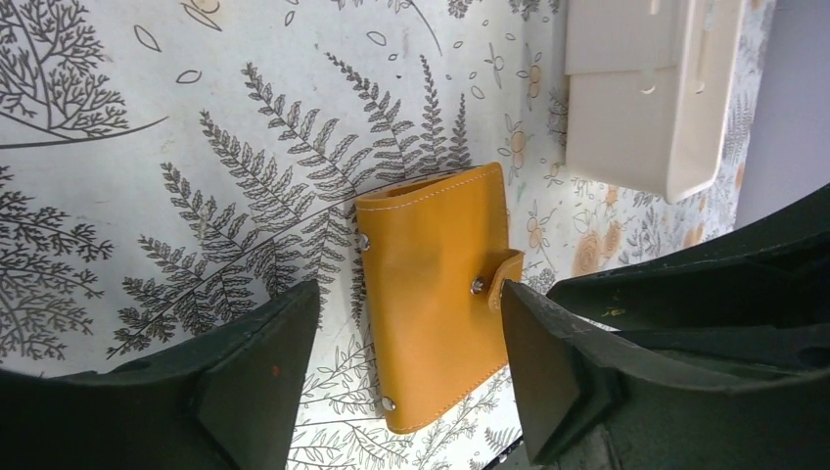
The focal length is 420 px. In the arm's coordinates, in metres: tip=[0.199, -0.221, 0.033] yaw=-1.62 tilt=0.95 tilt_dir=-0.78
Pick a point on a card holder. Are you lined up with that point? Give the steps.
Card holder: pixel (441, 259)
Going straight down, the gripper lands at: (388, 284)
Offset right in the picture: about 0.024 m
Offset up in the picture: about 0.006 m
Picture right, in the arm's axes = (cos(yaw), sin(yaw)) = (cos(-1.62), sin(-1.62)) = (-0.049, -0.999)
Picture up, in the arm's axes = (-sin(yaw), cos(yaw)) = (0.999, -0.049)
Move = offset right * picture right + offset up * picture up = 0.024 * (-0.049, -0.999) + 0.006 * (0.999, -0.049) = (0.005, -0.024) m
Target = tip + move = (0.199, -0.221) + (0.005, -0.024) = (0.204, -0.245) m
Distance to move = sqrt(0.005^2 + (-0.024)^2) = 0.025 m
Lined up (within 0.02 m)? 0.025 >= 0.02, so no
